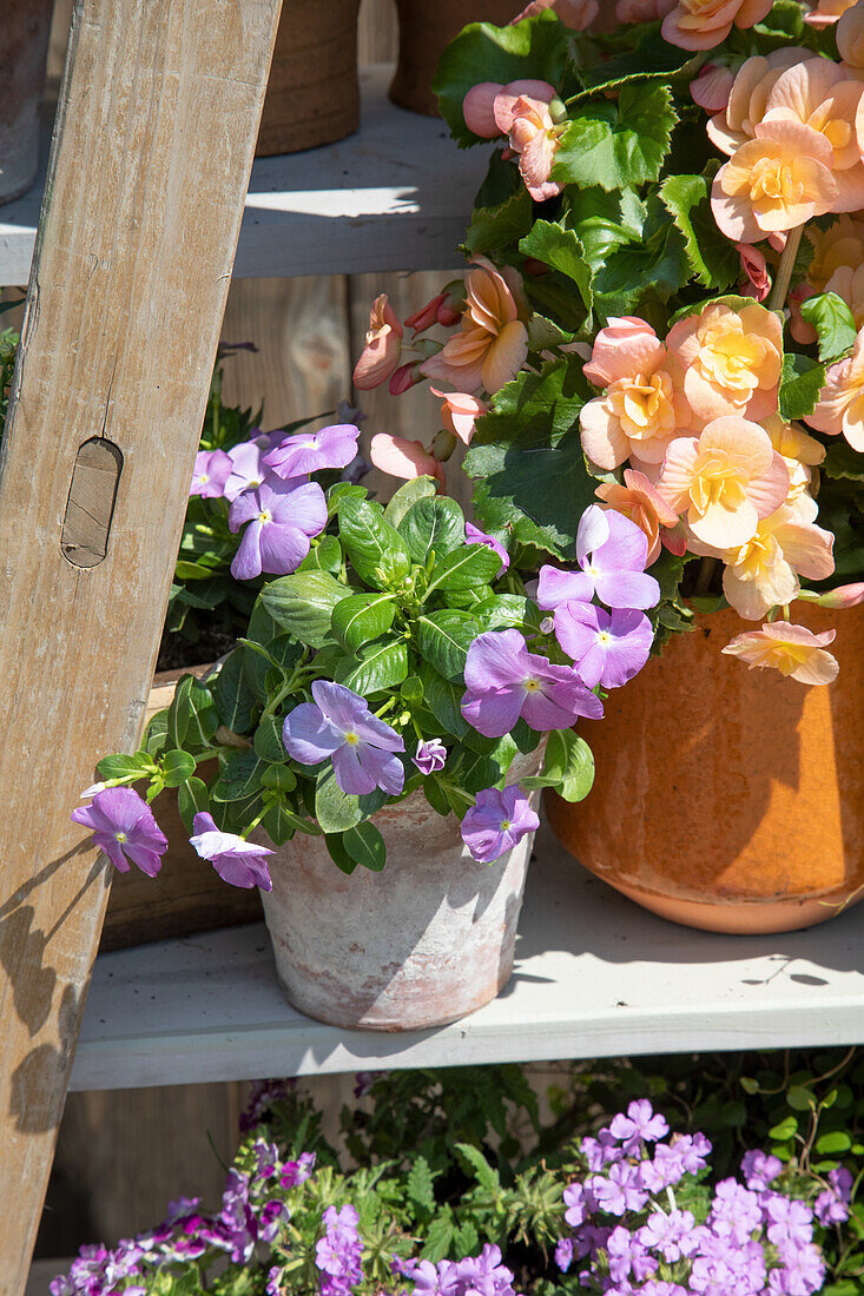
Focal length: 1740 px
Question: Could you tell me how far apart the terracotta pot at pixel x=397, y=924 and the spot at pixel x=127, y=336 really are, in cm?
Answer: About 30.1 cm

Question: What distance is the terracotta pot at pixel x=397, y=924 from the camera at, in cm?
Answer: About 82.5 cm

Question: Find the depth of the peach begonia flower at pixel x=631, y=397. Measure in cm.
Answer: About 74.2 cm

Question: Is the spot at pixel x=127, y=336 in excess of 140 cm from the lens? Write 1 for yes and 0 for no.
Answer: 0

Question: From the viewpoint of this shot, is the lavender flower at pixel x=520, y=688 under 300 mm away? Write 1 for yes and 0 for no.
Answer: 0

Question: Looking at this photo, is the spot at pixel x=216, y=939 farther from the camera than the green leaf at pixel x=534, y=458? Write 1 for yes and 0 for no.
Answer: 1

